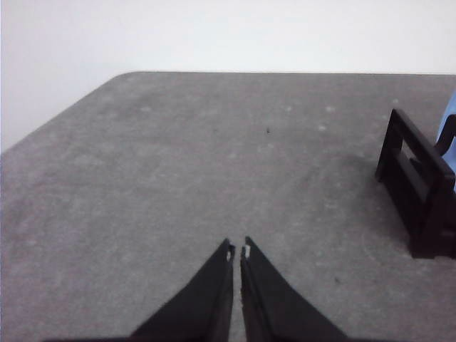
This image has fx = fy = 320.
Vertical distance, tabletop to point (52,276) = 0.0 cm
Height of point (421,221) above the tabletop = 3.1 cm
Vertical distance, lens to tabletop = 21.0 cm
